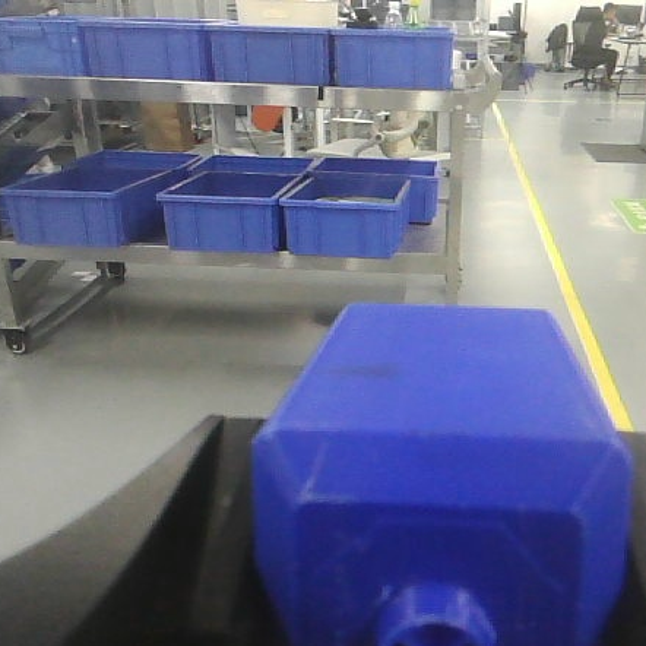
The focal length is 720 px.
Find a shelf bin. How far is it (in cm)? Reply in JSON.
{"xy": [218, 211], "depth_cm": 209.1}
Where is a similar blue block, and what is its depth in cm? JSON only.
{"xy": [442, 468], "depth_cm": 7.5}
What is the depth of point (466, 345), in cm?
10.0
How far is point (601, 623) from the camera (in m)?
0.079
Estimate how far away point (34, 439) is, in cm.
194.4
